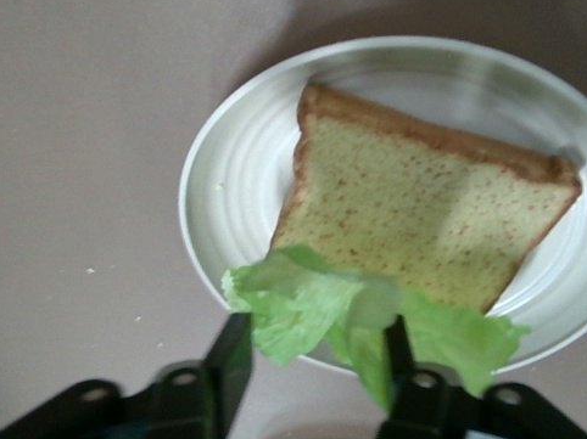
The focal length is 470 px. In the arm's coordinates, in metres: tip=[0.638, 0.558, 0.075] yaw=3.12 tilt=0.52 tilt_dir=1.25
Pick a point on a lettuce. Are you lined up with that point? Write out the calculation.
Lettuce: at (305, 302)
Where the gripper would land: (343, 237)
Error right in the picture ≈ -0.003 m
Error up in the picture ≈ 0.024 m (measured parallel to the ground, though from here the point appears below the landing spot)
Picture right, in the arm's axes = (cos(yaw), sin(yaw)) = (cos(3.12), sin(3.12)) = (-1.000, 0.022)
Picture up, in the arm's axes = (-sin(yaw), cos(yaw)) = (-0.022, -1.000)
Move = error right · picture right + error up · picture up = -0.003 · (-1.000, 0.022) + 0.024 · (-0.022, -1.000) = (0.002, -0.024) m
New position = tip + move = (0.638, 0.558) + (0.002, -0.024) = (0.640, 0.534) m
Length of the move = √(0.002² + (-0.024)²) = 0.024 m
Lined up (within 0.02 m)? 0.024 ≥ 0.02, so no
